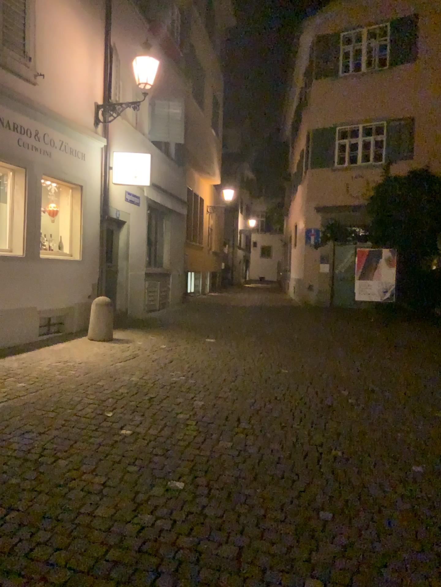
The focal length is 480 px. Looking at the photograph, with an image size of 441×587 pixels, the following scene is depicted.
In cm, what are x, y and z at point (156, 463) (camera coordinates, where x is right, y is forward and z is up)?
(-45, 344, -125)

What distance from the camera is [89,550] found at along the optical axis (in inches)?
95.1

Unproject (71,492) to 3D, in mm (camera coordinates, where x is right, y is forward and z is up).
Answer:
(-903, 2945, -1255)

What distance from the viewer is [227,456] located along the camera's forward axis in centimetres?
365

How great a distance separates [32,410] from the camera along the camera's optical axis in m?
4.23

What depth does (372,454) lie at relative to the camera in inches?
154

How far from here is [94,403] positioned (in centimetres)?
454

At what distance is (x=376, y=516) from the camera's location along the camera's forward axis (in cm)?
295

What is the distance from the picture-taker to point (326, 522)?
2.82 metres

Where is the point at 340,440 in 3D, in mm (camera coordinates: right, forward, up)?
(1030, 4145, -1314)

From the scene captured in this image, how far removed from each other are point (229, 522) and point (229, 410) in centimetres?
194

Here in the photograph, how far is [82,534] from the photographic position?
254 cm

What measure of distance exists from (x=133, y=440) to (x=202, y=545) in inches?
56.0

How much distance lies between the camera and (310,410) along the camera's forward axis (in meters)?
4.87
